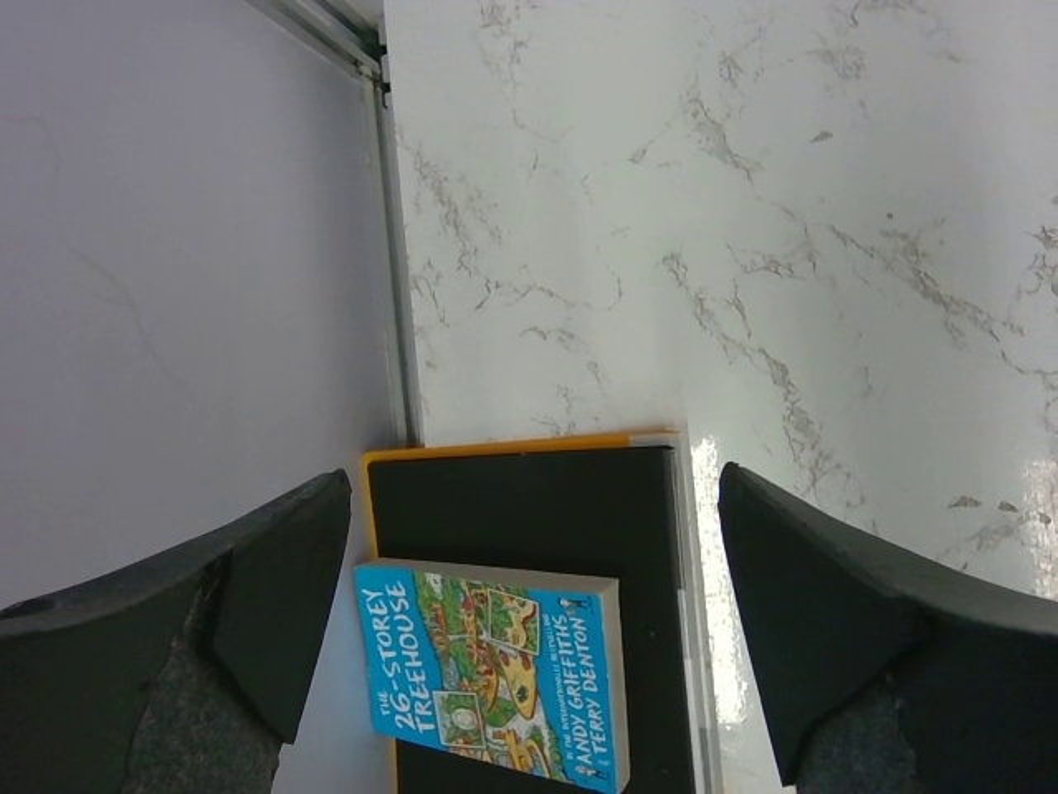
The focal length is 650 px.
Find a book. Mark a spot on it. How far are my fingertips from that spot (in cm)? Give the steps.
Where the fingertips would meet: at (531, 480), depth ≈ 14.9 cm
Book: at (498, 665), depth ≈ 42.8 cm
Ahead = object depth - fingertip depth = 42.8 - 14.9 = 27.9 cm
Right of the fingertips ≈ -2.5 cm
Down from the fingertips ≈ 15.8 cm
Straight-line distance = sqrt(ahead^2 + right^2 + down^2) = sqrt(27.9^2 + (-2.5)^2 + 15.8^2) = 32.2 cm
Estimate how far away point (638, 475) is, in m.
0.40
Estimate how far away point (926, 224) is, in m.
0.37
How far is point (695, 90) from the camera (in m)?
0.41
